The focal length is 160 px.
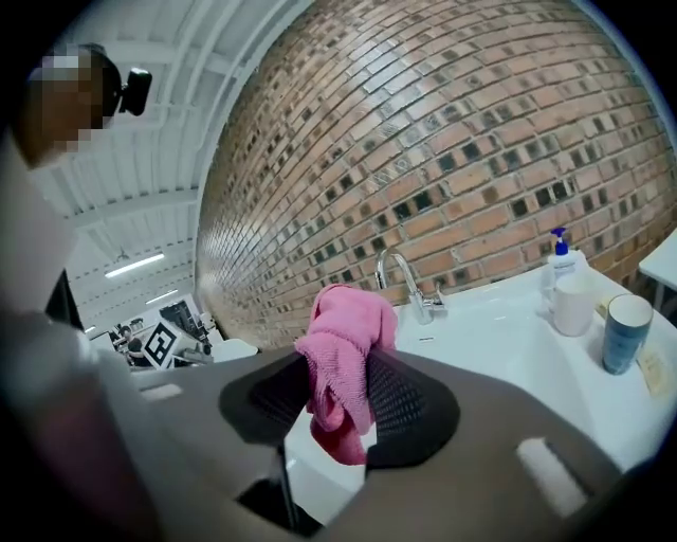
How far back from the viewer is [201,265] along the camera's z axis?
2.55 metres

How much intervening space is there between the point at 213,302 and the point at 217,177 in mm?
2826

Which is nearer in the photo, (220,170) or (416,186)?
(416,186)

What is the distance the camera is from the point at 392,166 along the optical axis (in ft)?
1.37

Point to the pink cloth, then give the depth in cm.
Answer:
(344, 340), 9.0 cm

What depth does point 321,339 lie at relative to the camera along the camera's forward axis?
0.09 m

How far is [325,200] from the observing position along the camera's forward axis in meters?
0.59

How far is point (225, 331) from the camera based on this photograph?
120.46 inches

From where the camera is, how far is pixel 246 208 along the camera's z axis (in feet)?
3.04

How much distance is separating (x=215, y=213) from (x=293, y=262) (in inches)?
49.90

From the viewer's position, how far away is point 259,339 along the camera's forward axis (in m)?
1.60

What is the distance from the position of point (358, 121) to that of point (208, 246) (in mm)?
2277

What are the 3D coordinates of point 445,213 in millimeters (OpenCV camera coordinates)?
(291, -152, 383)

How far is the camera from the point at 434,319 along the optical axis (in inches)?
16.79

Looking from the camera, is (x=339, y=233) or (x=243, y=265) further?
(x=243, y=265)

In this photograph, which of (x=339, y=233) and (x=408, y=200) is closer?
(x=408, y=200)

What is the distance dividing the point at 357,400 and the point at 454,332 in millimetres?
403

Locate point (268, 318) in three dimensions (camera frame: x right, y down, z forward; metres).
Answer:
(-0.603, 0.416, 1.241)
